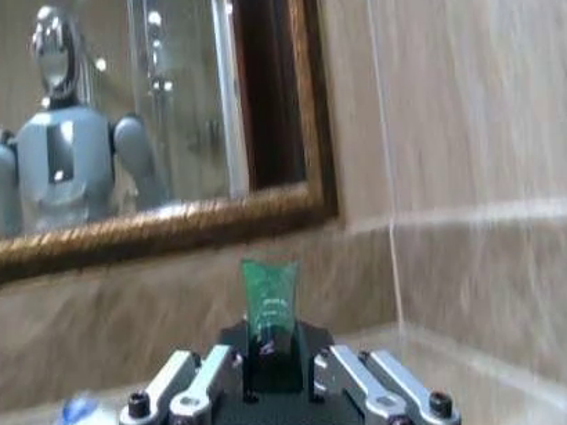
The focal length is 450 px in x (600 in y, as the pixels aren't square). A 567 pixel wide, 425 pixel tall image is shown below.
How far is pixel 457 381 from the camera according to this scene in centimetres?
48.1

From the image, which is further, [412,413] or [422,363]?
[422,363]

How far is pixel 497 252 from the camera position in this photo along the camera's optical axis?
482 mm

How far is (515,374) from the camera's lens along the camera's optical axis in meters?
0.462

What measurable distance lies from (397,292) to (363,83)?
0.244 meters

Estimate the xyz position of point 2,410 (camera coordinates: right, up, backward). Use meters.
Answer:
(-0.367, -0.194, -0.560)

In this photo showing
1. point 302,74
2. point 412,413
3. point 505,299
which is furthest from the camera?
point 302,74

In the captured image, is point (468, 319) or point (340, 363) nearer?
point (340, 363)

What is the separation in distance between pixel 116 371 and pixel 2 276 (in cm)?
17.8

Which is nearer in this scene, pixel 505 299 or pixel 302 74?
pixel 505 299

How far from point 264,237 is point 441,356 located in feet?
0.839

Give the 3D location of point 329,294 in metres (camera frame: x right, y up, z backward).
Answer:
(0.066, -0.089, -0.662)

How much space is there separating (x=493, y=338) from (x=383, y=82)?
32.4cm

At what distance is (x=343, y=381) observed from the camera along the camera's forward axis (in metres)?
0.153

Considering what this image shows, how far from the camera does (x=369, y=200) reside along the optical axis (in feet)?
2.285

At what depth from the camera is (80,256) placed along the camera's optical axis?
1.919ft

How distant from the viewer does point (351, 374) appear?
0.493 feet

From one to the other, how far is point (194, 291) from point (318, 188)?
207mm

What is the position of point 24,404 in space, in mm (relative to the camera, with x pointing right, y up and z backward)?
(-341, -190, -567)

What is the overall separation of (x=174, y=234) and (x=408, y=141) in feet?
1.115

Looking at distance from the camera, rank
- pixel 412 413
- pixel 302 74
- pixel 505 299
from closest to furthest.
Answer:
pixel 412 413 → pixel 505 299 → pixel 302 74

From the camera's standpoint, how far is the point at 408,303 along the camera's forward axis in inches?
25.98

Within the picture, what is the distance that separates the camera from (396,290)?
2.243 ft
